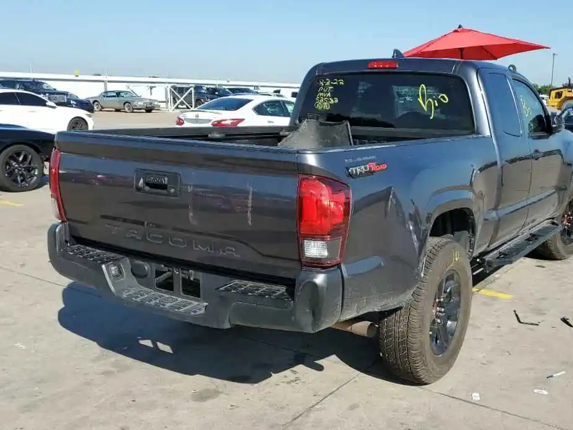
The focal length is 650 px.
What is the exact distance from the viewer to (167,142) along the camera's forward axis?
11.2 ft

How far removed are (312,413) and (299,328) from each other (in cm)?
86

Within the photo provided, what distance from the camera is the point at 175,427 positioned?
3.53 meters

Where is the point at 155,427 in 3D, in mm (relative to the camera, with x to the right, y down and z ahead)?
(-709, 1152, 3526)

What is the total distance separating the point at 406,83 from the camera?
4987 mm

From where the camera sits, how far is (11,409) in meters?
3.74

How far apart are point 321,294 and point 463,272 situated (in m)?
1.46

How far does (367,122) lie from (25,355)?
3.01m

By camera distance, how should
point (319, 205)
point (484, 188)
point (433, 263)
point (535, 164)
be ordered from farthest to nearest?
point (535, 164) → point (484, 188) → point (433, 263) → point (319, 205)

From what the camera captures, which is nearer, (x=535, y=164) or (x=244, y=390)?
(x=244, y=390)

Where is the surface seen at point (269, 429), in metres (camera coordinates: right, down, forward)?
(-0.09, 1.16, 3.50)

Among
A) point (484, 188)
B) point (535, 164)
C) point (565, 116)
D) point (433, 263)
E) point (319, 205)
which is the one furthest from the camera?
point (565, 116)

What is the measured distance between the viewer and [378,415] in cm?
363

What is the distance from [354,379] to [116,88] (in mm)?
47274

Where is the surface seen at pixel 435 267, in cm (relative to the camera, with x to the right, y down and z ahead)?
(86, 30, 373)

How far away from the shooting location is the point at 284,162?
9.90ft

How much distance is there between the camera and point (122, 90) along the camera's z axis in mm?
41303

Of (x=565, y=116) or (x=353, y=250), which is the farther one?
(x=565, y=116)

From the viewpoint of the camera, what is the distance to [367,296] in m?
3.25

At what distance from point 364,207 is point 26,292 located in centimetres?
379

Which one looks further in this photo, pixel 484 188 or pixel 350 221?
pixel 484 188

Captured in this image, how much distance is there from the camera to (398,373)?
3881 mm

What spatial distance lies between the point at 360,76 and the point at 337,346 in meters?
2.16
